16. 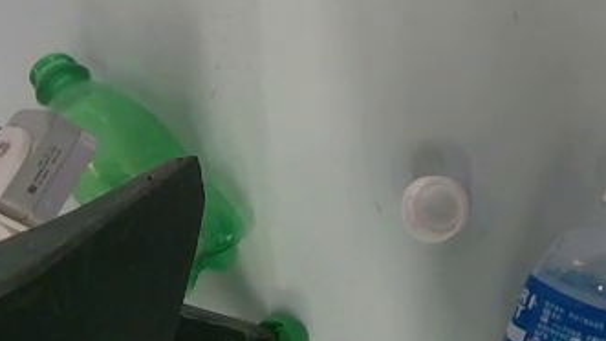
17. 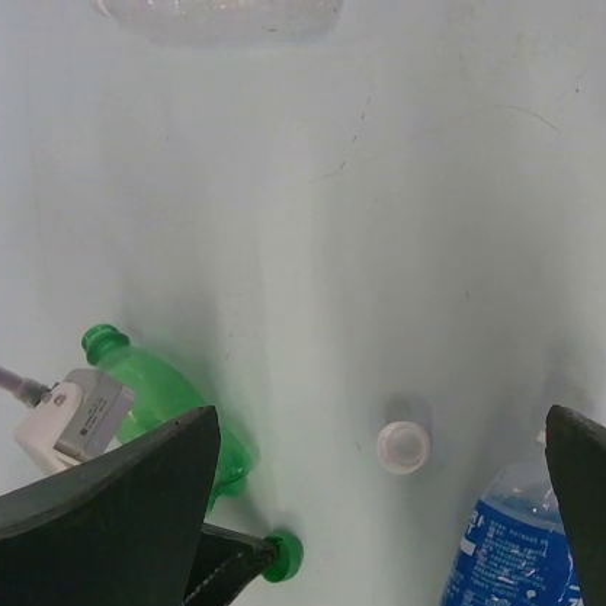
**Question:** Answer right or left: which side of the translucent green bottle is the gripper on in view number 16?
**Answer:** right

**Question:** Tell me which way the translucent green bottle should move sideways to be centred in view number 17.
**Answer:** right

